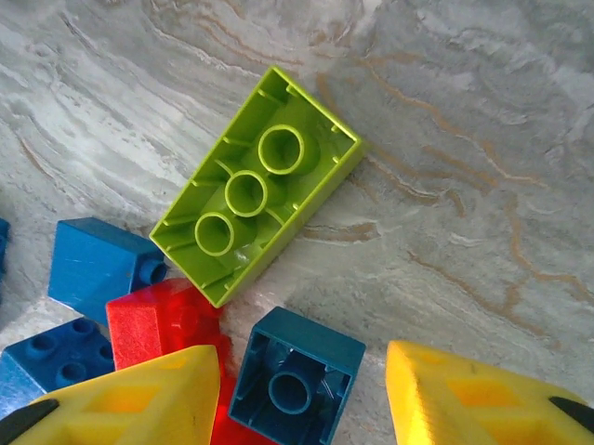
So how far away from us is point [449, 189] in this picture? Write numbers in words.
Ten centimetres.
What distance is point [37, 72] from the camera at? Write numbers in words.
Fifteen centimetres.
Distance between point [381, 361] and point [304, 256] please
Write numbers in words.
Four centimetres.
